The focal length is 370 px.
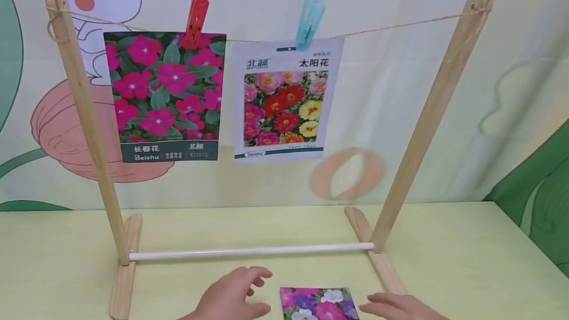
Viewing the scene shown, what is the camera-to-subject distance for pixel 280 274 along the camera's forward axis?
60.1 cm

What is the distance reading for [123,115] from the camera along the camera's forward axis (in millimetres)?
367

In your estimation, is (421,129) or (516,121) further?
(516,121)

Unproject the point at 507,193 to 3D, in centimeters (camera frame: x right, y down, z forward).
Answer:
(44.3, 7.5, 80.0)

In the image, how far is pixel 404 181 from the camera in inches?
22.16

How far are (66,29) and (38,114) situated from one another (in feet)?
0.888

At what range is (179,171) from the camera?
26.49 inches

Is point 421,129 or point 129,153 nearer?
point 129,153

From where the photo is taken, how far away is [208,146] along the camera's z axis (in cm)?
43.1

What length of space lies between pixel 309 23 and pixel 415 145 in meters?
0.260

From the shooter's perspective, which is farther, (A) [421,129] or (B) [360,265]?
(B) [360,265]

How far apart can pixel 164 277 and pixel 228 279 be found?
0.165 meters

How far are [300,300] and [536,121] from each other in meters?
0.527

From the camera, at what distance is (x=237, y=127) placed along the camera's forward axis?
1.407 feet

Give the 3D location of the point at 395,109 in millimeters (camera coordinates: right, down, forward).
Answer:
(183, -94, 642)

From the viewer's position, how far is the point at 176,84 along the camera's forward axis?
36.5 centimetres

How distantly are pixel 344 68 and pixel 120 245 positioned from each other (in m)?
0.454

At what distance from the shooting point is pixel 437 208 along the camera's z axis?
801 mm

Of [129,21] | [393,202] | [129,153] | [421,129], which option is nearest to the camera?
[129,153]

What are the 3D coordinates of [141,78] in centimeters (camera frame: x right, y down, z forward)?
(-14.2, -9.1, 34.9)

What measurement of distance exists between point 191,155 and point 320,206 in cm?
40.4

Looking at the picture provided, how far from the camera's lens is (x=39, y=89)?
0.483 metres

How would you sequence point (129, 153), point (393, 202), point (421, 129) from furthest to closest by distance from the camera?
point (393, 202)
point (421, 129)
point (129, 153)
